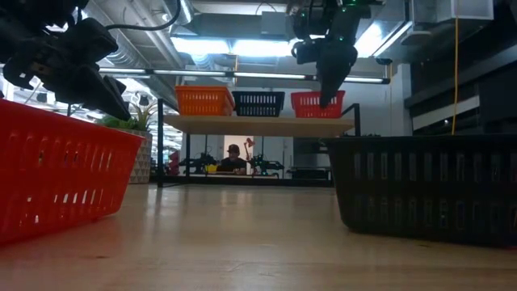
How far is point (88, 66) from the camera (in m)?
0.343
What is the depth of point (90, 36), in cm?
35.3
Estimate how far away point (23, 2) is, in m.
0.348
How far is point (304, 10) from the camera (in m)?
0.564
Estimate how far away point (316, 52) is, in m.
0.529
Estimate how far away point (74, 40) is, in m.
0.351
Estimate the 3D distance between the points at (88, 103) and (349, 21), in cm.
47.8
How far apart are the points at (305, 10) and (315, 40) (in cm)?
9.9
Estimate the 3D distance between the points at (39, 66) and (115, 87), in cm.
16.3
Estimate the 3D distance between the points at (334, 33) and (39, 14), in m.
0.481
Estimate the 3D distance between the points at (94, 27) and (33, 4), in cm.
8.4
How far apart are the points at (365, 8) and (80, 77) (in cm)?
50.6
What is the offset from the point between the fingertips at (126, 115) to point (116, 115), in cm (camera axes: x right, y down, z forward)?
-0.8, 0.1, -1.0
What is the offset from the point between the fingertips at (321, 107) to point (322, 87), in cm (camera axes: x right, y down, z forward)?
-0.1, -3.7, -1.3
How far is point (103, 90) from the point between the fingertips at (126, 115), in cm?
4.2
